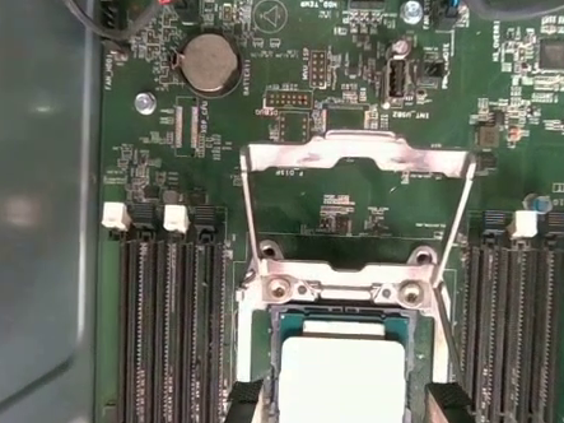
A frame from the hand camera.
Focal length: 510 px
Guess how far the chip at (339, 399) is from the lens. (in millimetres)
176

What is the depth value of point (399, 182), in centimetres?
18.1

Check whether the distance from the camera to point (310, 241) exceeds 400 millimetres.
No.

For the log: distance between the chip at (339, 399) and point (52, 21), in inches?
6.2

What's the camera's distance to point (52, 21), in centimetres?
16.2

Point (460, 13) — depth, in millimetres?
176

